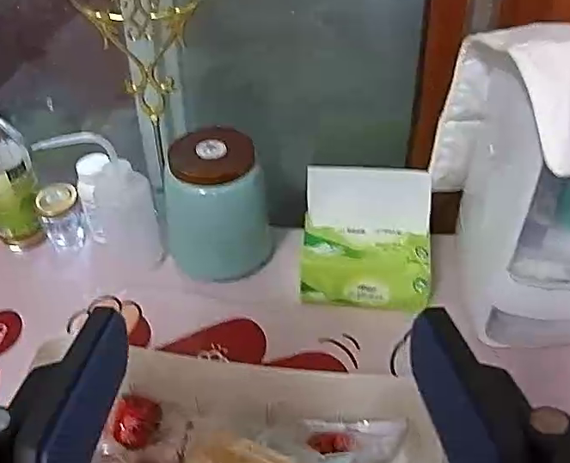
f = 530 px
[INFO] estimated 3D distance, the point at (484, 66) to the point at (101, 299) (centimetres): 44.6
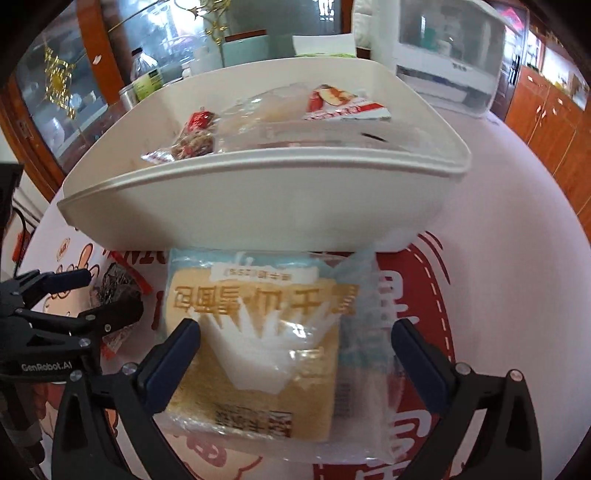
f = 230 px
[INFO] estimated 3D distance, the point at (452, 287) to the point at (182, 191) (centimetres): 18.3
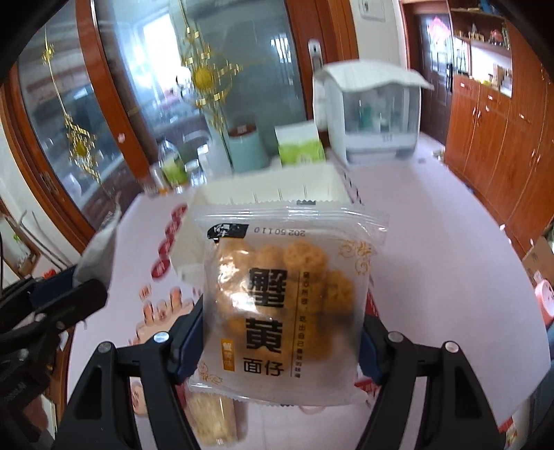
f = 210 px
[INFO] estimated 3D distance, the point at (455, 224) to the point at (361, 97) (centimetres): 37.2
